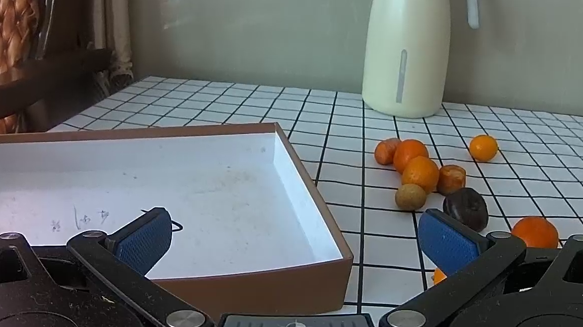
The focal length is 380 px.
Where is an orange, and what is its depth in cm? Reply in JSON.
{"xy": [410, 149], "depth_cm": 37.6}
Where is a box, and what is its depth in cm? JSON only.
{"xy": [261, 244], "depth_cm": 27.8}
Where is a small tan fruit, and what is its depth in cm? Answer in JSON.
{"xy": [410, 196], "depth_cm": 31.9}
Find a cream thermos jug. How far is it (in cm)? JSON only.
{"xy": [410, 17], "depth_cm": 50.8}
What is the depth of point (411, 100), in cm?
54.1
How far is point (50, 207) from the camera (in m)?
0.285
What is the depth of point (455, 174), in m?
0.348
